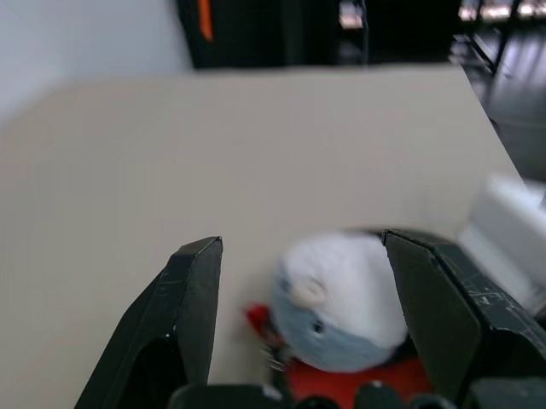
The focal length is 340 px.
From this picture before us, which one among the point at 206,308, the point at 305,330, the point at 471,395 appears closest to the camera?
the point at 471,395

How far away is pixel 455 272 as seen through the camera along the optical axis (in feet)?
0.229

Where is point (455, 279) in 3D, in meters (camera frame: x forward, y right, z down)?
(0.068, 0.038, 0.015)

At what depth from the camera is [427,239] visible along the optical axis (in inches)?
3.34

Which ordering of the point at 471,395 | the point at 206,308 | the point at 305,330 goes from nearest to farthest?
the point at 471,395 → the point at 206,308 → the point at 305,330

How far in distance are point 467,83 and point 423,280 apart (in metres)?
0.475

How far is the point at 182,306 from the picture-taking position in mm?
66

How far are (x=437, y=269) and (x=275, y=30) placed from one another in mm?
941

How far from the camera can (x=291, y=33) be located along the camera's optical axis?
883mm

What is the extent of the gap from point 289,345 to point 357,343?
39 mm

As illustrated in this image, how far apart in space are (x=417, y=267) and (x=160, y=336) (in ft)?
0.199

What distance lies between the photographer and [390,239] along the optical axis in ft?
0.337

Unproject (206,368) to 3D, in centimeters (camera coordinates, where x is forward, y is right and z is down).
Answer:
(7.5, -1.5, 3.7)

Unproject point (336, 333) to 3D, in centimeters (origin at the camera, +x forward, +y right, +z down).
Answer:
(15.6, 3.0, 6.0)

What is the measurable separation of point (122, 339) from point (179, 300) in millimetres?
12

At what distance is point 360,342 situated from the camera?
0.155 metres

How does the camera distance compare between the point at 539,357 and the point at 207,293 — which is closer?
the point at 539,357

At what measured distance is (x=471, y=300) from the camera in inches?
2.50

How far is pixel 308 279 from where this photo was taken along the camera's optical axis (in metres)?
0.167

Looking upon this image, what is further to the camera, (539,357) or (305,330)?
(305,330)

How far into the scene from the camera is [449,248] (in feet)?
0.256
